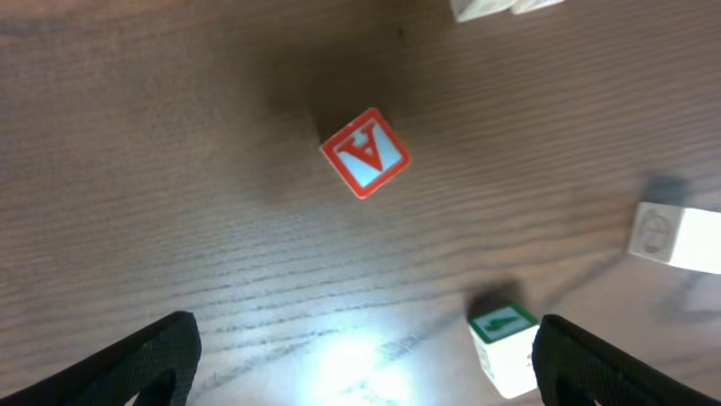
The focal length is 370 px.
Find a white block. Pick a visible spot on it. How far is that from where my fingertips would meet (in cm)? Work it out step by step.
Where the fingertips would meet: at (359, 332), depth ≈ 9.5 cm
White block: at (677, 231), depth ≈ 18.2 cm
Ahead = object depth - fingertip depth = 18.2 - 9.5 = 8.7 cm
Right of the fingertips ≈ 15.9 cm
Down from the fingertips ≈ -1.9 cm
Distance = sqrt(ahead^2 + right^2 + down^2) = sqrt(8.7^2 + 15.9^2 + (-1.9)^2) = 18.2 cm
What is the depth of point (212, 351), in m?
0.193
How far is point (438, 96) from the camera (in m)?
0.190
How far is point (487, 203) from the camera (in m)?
0.200
